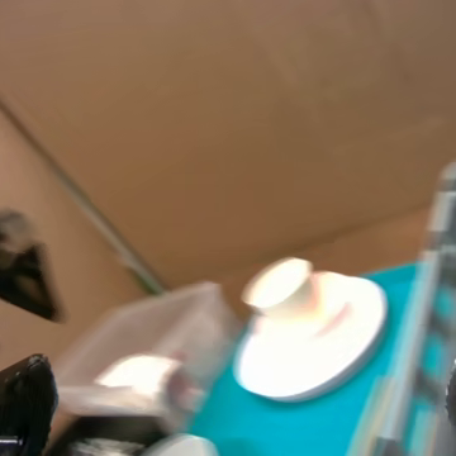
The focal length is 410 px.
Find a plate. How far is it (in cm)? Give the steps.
Position in the image: (317, 336)
Opposite edges: (243, 388), (383, 295)
Size in the image = √((383 − 243)² + (388 − 295)²) = 168 px
Actual size ≈ 18.6 cm
Depth = focal length × actual size ÷ size in the image = 410 × 18.6 ÷ 168 = 45.4 cm
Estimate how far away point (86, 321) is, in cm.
105.1
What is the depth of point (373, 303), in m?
0.436
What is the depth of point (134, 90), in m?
0.787
